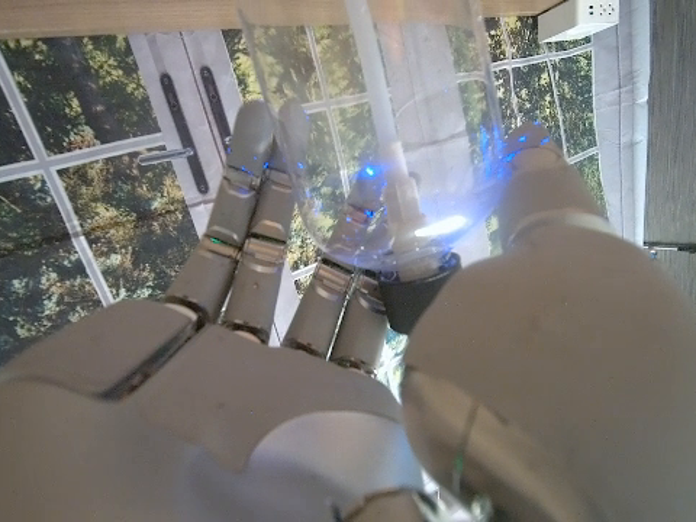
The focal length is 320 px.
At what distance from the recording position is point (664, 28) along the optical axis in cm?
121.3

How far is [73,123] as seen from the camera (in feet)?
1.08

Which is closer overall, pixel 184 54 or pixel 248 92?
pixel 184 54

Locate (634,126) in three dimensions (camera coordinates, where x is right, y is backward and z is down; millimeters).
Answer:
(611, -746, -264)

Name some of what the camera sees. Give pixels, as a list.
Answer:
- clear plastic dispenser bottle (418,131)

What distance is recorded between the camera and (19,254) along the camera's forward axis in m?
0.32

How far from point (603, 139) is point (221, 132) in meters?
0.80

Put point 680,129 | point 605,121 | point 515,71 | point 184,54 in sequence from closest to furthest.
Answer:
1. point 184,54
2. point 515,71
3. point 605,121
4. point 680,129

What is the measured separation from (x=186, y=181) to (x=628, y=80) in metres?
0.88

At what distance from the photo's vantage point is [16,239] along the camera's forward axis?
315mm

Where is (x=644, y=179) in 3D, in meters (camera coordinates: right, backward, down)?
(0.662, -0.777, -0.168)

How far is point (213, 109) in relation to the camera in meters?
0.39

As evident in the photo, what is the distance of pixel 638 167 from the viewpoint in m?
0.77

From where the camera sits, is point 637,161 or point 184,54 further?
point 637,161

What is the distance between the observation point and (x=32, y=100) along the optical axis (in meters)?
0.31

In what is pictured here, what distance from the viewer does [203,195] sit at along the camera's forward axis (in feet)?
1.29

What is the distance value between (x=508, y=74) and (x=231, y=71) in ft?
1.65

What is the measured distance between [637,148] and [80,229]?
1.03m
